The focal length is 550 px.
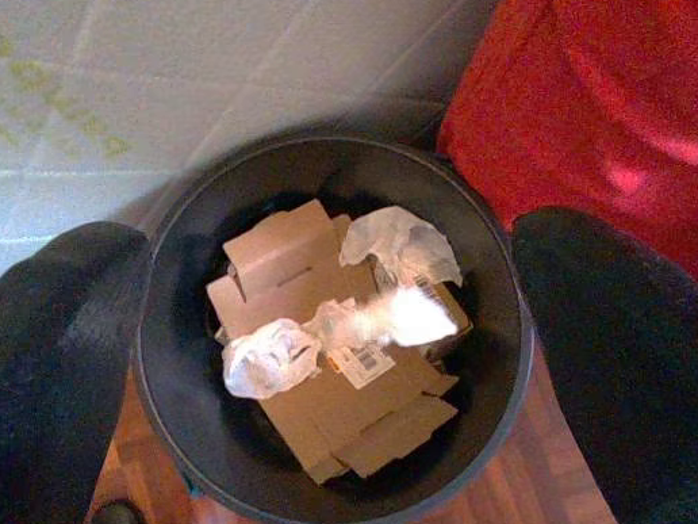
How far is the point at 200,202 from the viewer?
40.4cm

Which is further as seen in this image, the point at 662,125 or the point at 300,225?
the point at 300,225

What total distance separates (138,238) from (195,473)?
315 millimetres

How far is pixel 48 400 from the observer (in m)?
0.062

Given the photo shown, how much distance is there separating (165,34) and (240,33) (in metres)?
0.040

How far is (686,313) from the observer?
2.62 inches

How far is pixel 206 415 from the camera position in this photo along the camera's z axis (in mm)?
440

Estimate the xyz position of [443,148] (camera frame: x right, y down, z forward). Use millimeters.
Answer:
(77, -93, 457)

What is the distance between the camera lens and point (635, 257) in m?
0.076

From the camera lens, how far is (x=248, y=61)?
0.320 metres

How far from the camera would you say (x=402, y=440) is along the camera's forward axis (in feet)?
1.406

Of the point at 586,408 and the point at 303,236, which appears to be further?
the point at 303,236

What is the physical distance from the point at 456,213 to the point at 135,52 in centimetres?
25.9

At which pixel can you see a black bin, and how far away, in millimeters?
[333, 479], 434 millimeters

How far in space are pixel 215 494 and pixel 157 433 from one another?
5.7 cm

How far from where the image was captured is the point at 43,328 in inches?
2.50

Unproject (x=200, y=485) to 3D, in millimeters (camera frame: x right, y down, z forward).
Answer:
(-101, 152, 366)

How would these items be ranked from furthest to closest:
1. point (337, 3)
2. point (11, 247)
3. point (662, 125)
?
point (11, 247) → point (337, 3) → point (662, 125)
